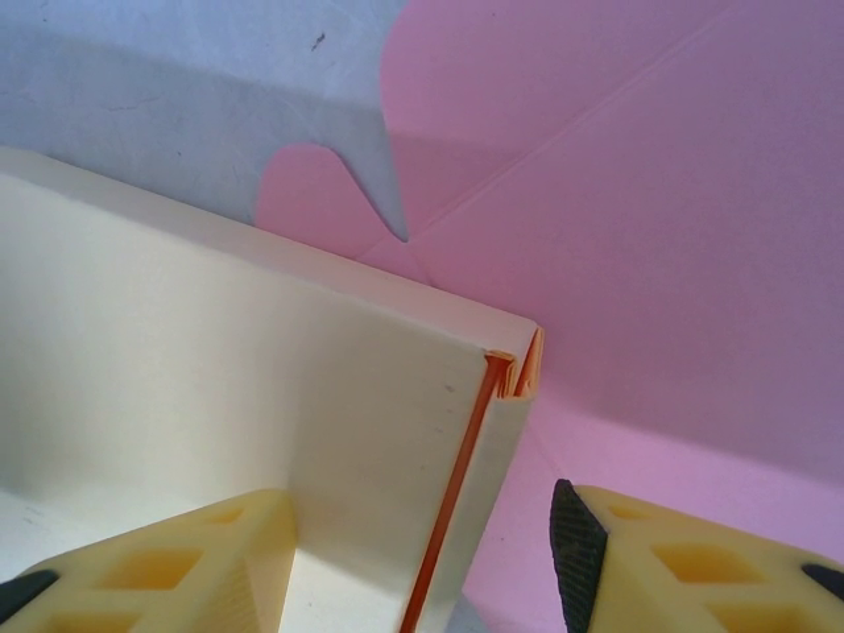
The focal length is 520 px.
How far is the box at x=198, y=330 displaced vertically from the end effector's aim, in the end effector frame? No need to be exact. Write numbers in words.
twenty-seven millimetres up
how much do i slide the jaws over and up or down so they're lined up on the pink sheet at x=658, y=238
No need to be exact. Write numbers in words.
forty-seven millimetres right and forty-one millimetres up
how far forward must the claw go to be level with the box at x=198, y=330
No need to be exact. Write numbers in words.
twenty millimetres
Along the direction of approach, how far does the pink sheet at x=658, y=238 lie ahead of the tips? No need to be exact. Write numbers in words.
thirty-two millimetres
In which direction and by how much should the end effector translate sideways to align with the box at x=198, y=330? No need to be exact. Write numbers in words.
forty-three millimetres left
